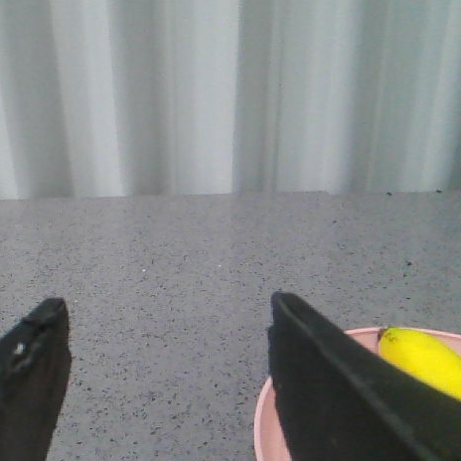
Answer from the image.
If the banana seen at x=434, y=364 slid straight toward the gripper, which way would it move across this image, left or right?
Left.
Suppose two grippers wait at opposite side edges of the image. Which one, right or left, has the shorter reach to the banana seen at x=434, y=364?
Right.
